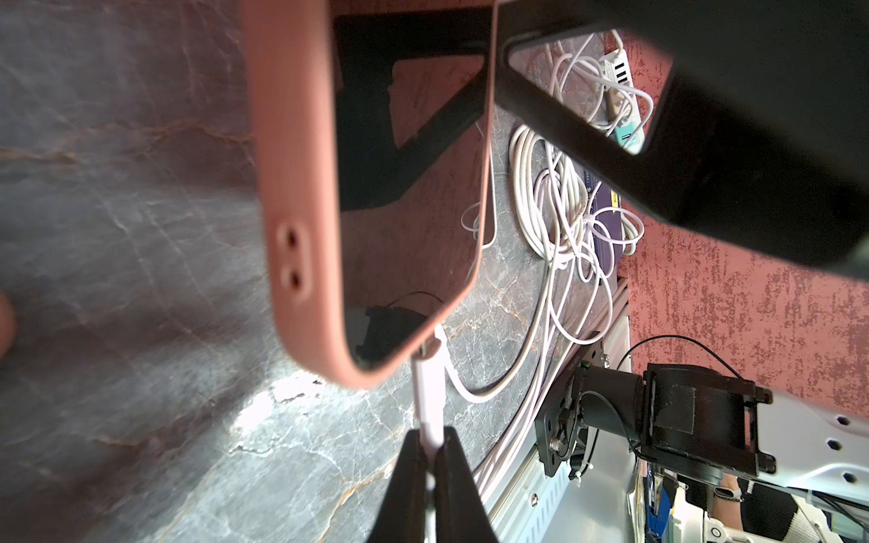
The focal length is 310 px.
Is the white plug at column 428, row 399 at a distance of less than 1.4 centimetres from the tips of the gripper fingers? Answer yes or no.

No

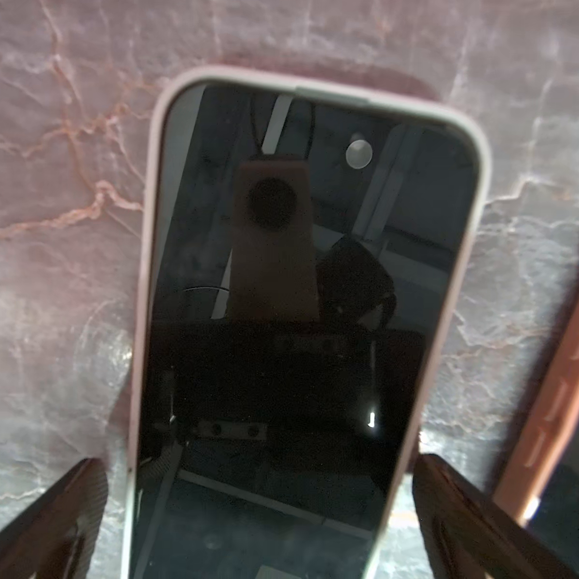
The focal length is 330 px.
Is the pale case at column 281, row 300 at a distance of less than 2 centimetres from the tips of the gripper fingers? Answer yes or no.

No

